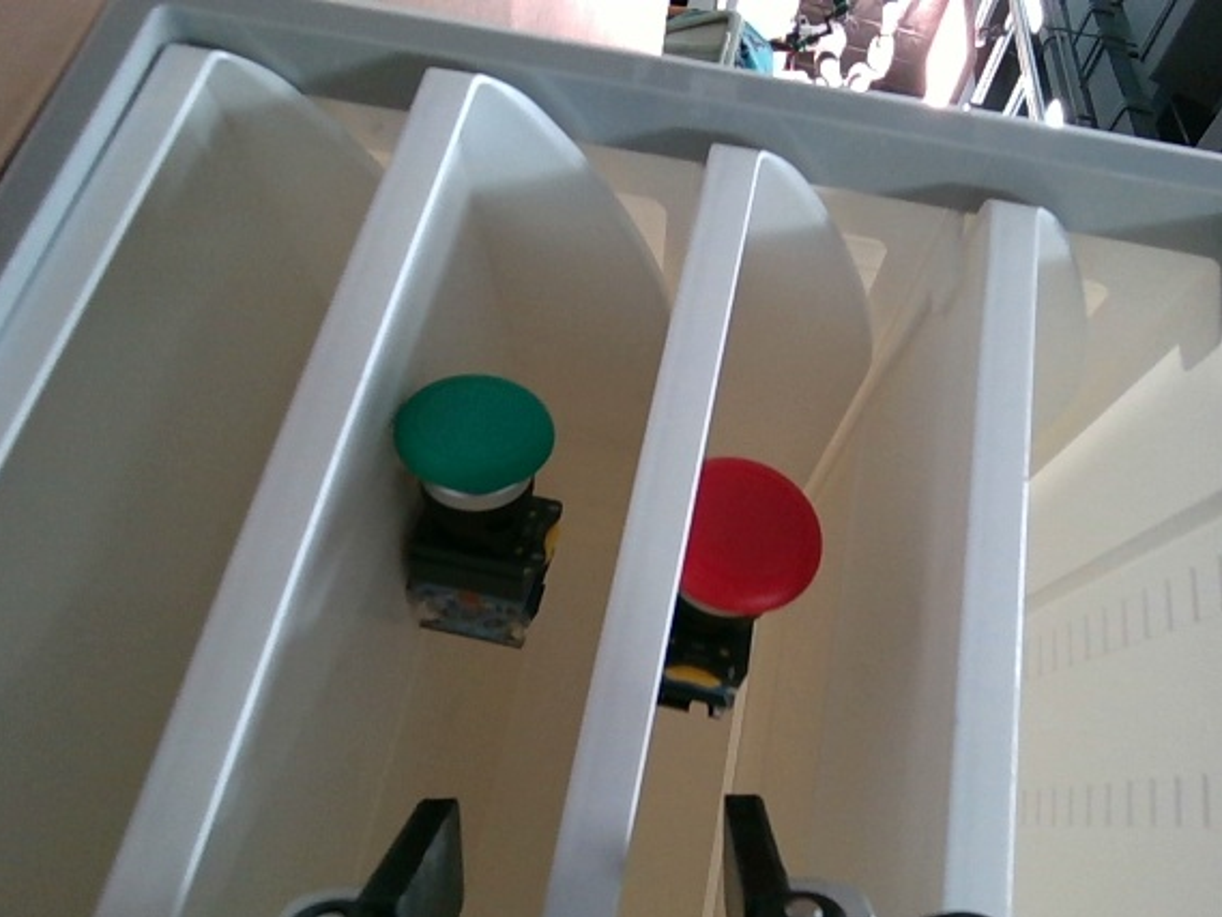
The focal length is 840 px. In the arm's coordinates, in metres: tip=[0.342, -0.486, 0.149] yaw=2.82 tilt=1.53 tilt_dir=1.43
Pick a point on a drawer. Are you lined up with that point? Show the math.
Drawer: at (868, 709)
Spot straight below the gripper: (594, 838)
Gap right in the picture ≈ 0.033 m
Gap up in the picture ≈ -0.039 m, after correcting for the viewing angle (in raw pixels, the point is above the landing spot)
Picture right, in the arm's axes = (cos(yaw), sin(yaw)) = (cos(2.82), sin(2.82)) = (-0.949, 0.316)
Picture up, in the arm's axes = (-sin(yaw), cos(yaw)) = (-0.316, -0.949)
Move = gap right · picture right + gap up · picture up = 0.033 · (-0.949, 0.316) + (-0.039) · (-0.316, -0.949) = (-0.019, 0.047) m
Target = tip + move = (0.342, -0.486) + (-0.019, 0.047) = (0.323, -0.439) m
Distance to move = √((-0.019)² + 0.047²) = 0.051 m
Lined up (within 0.02 m)? 0.051 ≥ 0.02, so no
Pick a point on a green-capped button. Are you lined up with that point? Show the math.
Green-capped button: at (475, 439)
Spot straight below the gripper: (594, 838)
Gap right in the picture ≈ 0.078 m, after correcting for the viewing angle (in raw pixels, the point is left of the landing spot)
Gap up in the picture ≈ -0.029 m, after correcting for the viewing angle (in raw pixels, the point is above the landing spot)
Picture right, in the arm's axes = (cos(yaw), sin(yaw)) = (cos(2.82), sin(2.82)) = (-0.949, 0.316)
Picture up, in the arm's axes = (-sin(yaw), cos(yaw)) = (-0.316, -0.949)
Move = gap right · picture right + gap up · picture up = 0.078 · (-0.949, 0.316) + (-0.029) · (-0.316, -0.949) = (-0.065, 0.052) m
Target = tip + move = (0.342, -0.486) + (-0.065, 0.052) = (0.277, -0.434) m
Distance to move = √((-0.065)² + 0.052²) = 0.083 m
Lined up (within 0.02 m)? 0.083 ≥ 0.02, so no
